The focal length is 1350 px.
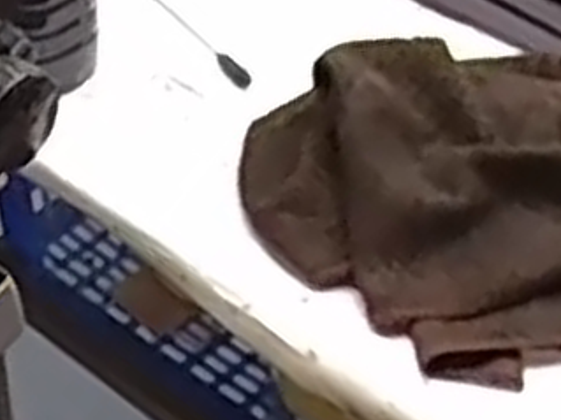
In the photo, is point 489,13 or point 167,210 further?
point 489,13

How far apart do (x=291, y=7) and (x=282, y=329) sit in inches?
11.54

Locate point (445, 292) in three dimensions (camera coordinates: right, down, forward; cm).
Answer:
(6.6, 3.3, 54.7)

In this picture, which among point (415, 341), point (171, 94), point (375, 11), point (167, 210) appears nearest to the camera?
point (415, 341)

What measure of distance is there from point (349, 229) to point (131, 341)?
45.0cm

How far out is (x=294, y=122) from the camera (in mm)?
609

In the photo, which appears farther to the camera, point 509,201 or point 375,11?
point 375,11

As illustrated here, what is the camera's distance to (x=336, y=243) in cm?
55.5

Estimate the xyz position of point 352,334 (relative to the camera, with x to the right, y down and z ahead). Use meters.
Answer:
(0.028, 0.050, 0.540)

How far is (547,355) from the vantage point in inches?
20.91

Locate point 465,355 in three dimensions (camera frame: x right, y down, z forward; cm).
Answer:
(7.1, 5.6, 52.8)

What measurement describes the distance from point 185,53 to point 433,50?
12.9cm

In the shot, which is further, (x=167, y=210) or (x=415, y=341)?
(x=167, y=210)

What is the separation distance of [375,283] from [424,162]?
0.203 feet

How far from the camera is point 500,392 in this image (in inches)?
20.42

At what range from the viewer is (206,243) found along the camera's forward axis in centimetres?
57.7

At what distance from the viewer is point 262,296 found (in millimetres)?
558

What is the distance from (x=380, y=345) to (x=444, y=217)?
0.061m

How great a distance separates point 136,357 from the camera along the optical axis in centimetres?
97.6

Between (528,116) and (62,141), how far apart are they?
8.37 inches

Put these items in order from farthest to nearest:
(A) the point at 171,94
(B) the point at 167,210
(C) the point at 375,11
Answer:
(C) the point at 375,11 → (A) the point at 171,94 → (B) the point at 167,210

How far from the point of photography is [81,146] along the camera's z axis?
626mm

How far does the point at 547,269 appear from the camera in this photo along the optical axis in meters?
0.546
